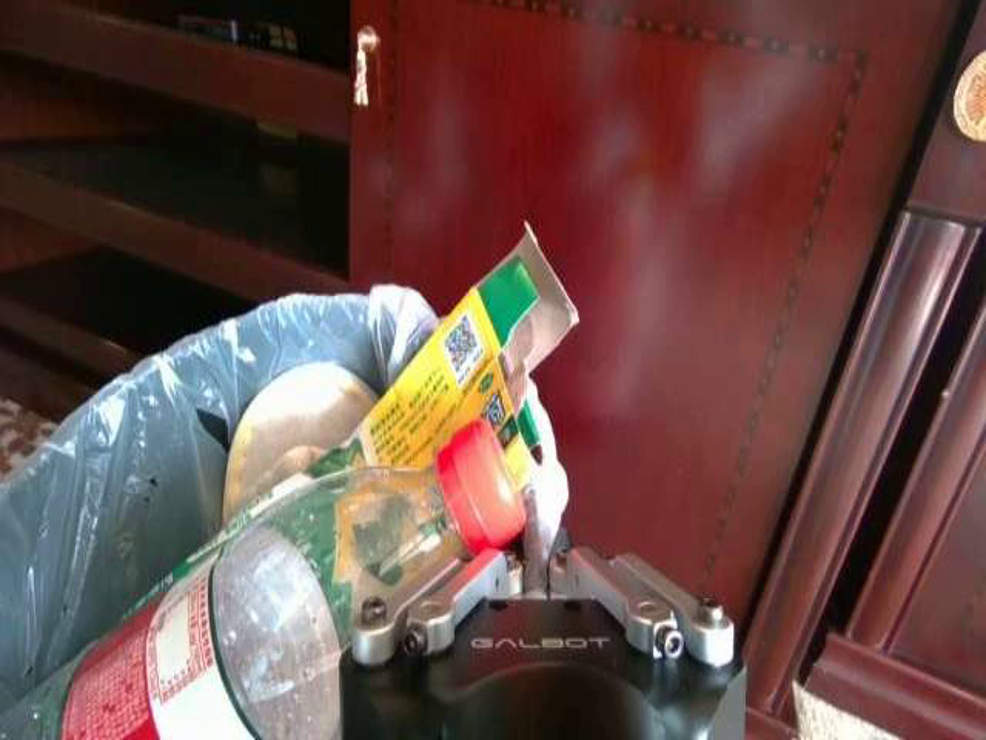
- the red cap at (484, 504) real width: 2 cm.
